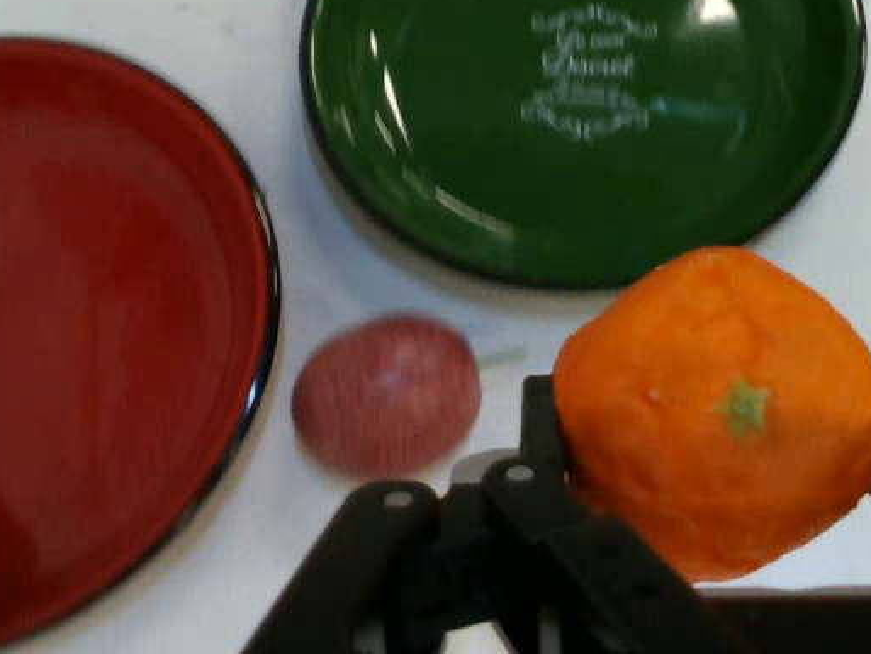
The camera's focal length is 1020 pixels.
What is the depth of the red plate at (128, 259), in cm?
39.7
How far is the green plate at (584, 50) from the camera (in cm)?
40.7
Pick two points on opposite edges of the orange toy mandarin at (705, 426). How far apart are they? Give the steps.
Physical size ≈ 5.0 cm
Edges: (608, 509), (839, 314)
Apparent size = sqrt((839 - 608)^2 + (509 - 314)^2) = 302 px
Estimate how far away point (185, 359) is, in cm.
39.7
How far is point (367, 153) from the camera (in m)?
0.415
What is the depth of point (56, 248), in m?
0.418
